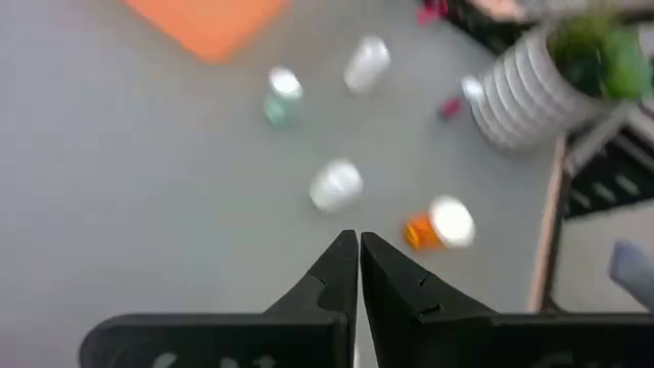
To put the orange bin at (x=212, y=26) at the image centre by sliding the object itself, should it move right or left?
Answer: right
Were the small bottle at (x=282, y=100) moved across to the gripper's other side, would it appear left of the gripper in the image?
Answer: no
